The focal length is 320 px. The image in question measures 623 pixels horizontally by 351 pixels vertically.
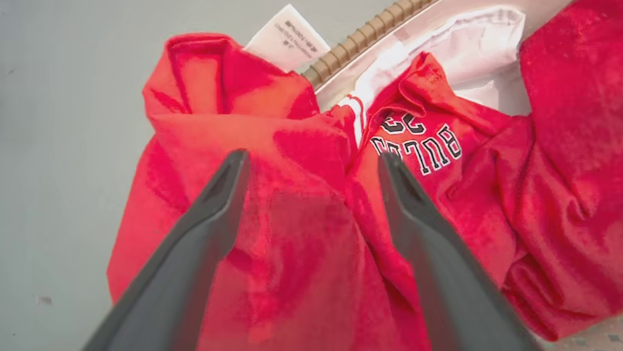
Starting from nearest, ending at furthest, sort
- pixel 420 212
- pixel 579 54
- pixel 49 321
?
pixel 420 212 < pixel 579 54 < pixel 49 321

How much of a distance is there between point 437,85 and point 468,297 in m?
0.180

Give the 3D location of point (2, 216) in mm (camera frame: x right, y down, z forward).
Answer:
(-313, 43, 312)

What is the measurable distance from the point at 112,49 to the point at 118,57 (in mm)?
13

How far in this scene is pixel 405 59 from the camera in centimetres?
20.5

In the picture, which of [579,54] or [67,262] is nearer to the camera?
[579,54]

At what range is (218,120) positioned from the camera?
123mm

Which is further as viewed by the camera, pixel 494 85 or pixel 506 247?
pixel 494 85

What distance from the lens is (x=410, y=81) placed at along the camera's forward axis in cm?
20.9

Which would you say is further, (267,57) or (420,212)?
(267,57)

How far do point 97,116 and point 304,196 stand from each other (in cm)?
30.3

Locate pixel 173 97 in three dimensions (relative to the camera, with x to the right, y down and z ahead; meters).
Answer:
(-0.060, -0.034, 0.135)

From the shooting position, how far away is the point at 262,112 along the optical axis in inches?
5.89

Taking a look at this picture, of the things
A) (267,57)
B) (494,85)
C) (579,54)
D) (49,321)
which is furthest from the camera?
(49,321)

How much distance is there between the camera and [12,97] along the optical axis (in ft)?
1.066

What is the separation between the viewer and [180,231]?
76 millimetres

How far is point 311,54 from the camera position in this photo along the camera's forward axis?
0.151 metres

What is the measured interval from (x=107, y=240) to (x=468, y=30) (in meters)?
0.360

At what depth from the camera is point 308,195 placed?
12.5 cm

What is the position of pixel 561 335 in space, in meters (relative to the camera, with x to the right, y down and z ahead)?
(0.148, 0.095, 0.195)

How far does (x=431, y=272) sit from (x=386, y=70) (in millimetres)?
157

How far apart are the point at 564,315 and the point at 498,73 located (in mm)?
164

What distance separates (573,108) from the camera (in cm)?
18.3
